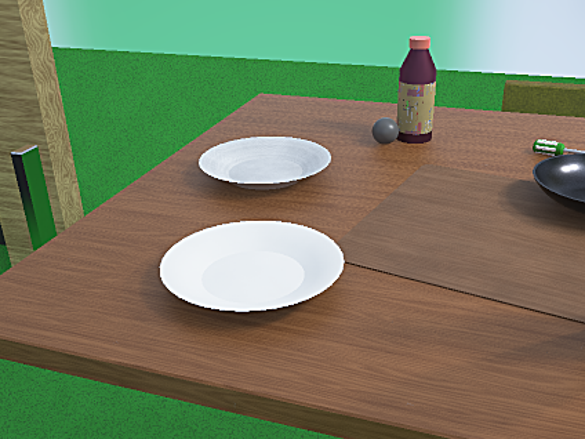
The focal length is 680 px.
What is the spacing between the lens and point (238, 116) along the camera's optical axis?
1.184 metres

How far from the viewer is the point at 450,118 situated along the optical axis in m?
1.147

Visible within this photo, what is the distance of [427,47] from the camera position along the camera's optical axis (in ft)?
3.253

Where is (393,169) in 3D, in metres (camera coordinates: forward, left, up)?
(0.949, -0.140, 0.069)

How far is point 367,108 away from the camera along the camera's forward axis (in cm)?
120.8

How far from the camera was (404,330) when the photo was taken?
0.602 m

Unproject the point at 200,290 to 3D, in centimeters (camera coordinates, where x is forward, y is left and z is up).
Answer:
(65.9, 8.9, -6.9)

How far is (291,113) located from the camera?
119.1 cm

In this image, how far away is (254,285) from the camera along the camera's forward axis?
0.672m

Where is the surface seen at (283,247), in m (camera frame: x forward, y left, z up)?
(0.733, 0.010, -0.030)

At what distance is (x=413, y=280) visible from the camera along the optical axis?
679mm

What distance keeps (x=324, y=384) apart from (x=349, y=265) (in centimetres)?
19.3

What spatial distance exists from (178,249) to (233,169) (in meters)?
0.265

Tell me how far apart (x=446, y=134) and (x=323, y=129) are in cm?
19.4

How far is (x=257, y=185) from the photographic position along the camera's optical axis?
87.1cm
